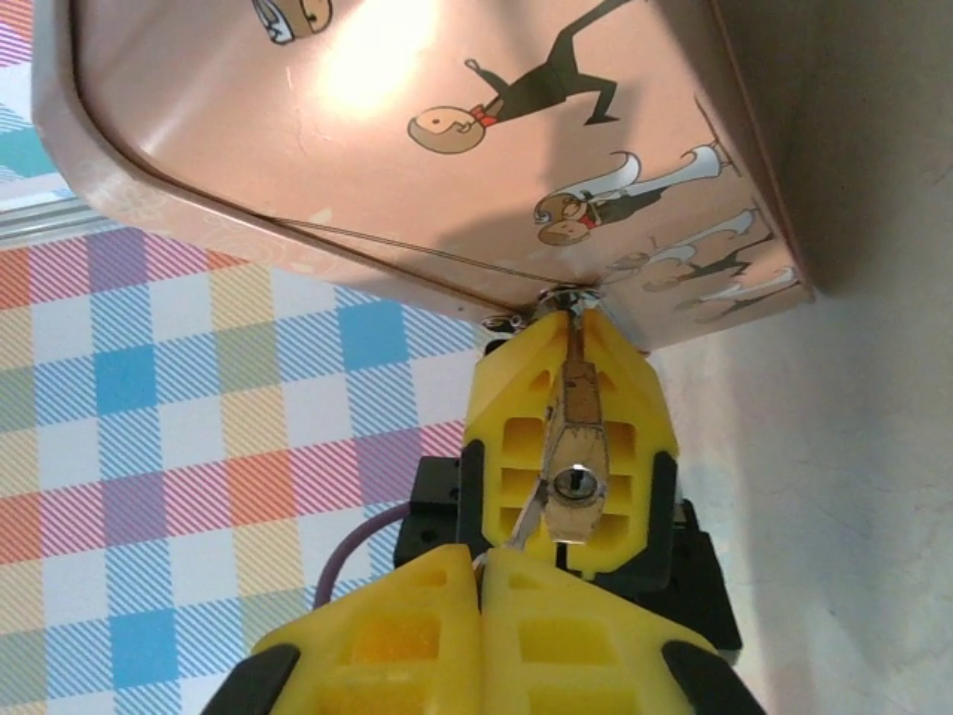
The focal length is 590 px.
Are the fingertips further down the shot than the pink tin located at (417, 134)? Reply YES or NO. YES.
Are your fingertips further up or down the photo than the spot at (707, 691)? In the photo, the fingertips appear further up.
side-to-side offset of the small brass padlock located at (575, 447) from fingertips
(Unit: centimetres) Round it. 2 centimetres right.
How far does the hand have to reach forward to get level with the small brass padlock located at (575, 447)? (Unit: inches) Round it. Approximately 1 inch.
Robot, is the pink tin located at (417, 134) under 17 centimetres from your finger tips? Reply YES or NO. YES.
